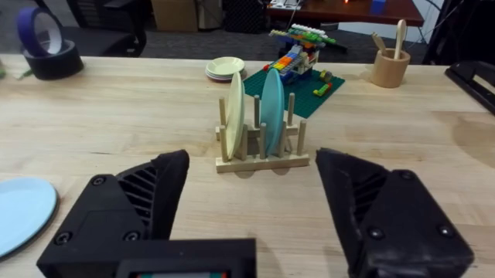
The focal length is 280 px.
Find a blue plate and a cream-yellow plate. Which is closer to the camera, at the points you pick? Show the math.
Blue plate: pixel (272, 96), depth ≈ 35.7 cm
Cream-yellow plate: pixel (224, 66), depth ≈ 58.9 cm
Comparison: 35.7 < 58.9
Answer: blue plate
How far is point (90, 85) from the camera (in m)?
0.559
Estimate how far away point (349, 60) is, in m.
2.589
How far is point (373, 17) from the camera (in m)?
1.196
